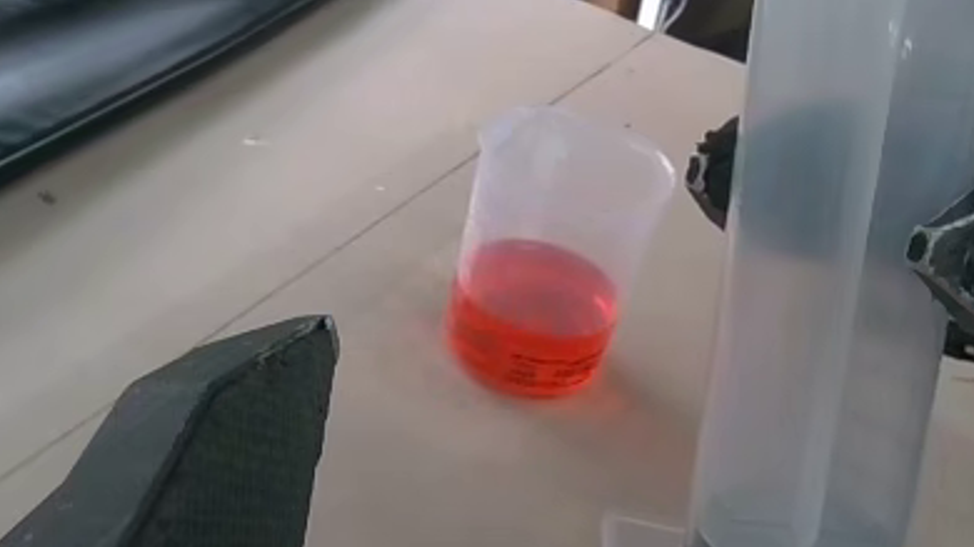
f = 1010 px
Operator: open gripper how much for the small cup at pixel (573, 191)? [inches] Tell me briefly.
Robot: 2.6 in, roughly.
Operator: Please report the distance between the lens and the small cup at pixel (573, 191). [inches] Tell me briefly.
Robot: The small cup at pixel (573, 191) sits about 14.7 in away.
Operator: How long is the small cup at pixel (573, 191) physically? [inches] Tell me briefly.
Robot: It's about 4.4 in long.
